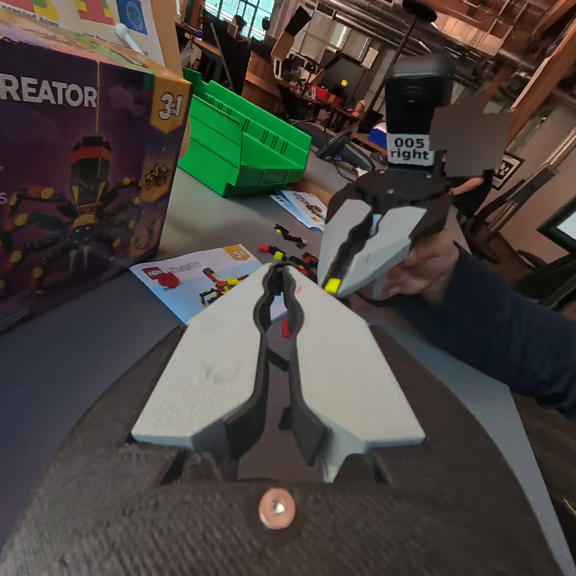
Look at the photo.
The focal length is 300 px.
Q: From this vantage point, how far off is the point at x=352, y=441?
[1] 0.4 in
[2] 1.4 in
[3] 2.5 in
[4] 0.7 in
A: 3
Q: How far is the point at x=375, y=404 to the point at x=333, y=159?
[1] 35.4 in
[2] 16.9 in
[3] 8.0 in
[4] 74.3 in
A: 1
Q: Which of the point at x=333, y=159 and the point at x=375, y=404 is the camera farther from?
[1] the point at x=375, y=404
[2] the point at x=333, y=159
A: 2
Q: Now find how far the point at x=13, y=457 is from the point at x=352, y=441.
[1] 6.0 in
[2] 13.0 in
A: 1
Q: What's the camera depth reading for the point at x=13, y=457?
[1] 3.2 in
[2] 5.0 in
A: 2
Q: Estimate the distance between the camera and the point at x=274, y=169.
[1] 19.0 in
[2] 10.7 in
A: 1
